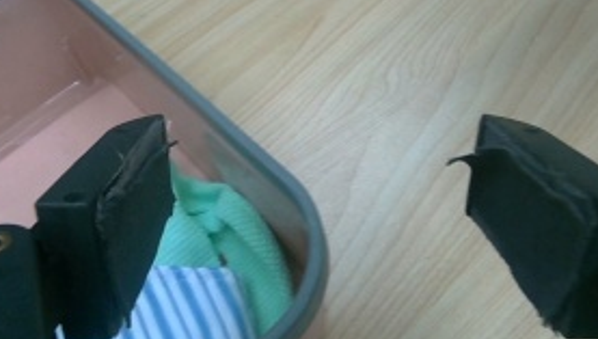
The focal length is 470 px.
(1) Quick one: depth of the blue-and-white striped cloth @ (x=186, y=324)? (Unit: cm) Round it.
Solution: 21
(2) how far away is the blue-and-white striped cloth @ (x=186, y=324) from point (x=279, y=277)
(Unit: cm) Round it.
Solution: 5
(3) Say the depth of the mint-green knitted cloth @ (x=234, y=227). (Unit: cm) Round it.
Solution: 22
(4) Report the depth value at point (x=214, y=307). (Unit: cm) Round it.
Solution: 21
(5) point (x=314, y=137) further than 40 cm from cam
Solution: Nope.
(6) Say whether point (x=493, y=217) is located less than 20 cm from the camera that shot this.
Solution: Yep.
